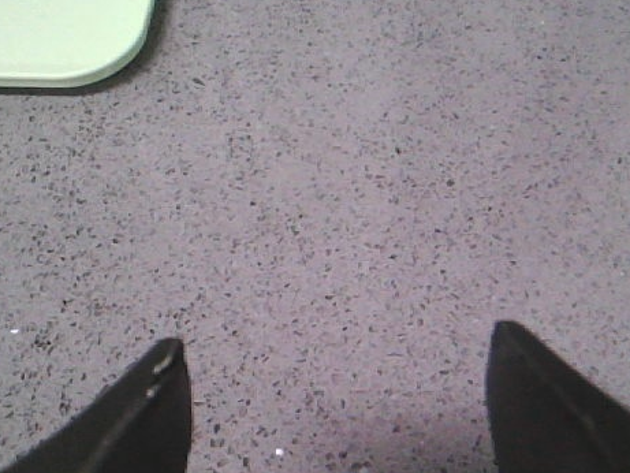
[INFO] the surface at <366, 380> camera range: 23.7 cm
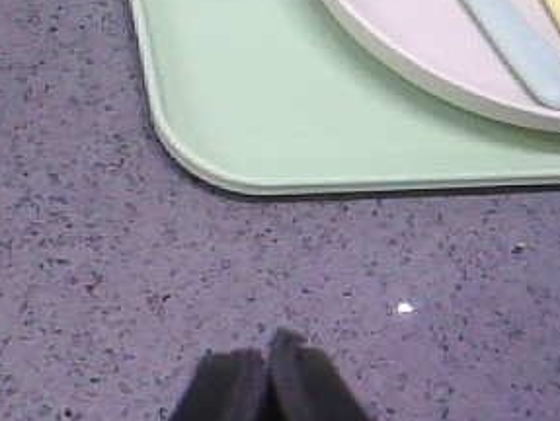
[INFO] the surface at <389, 90> camera range: 36.5 cm
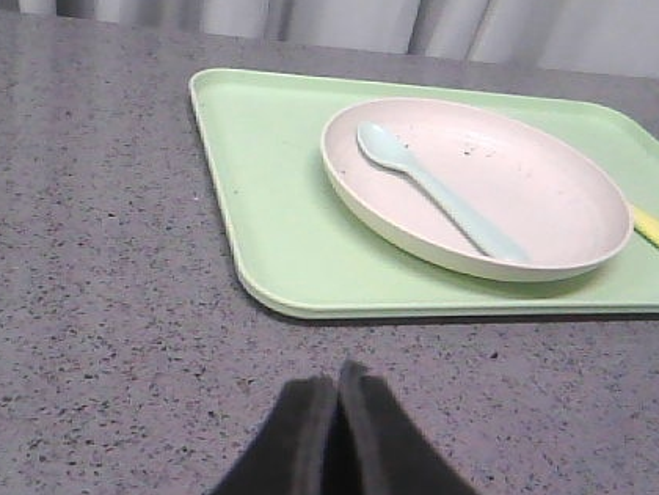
[INFO] the surface at <24, 440> camera range: 29.0 cm
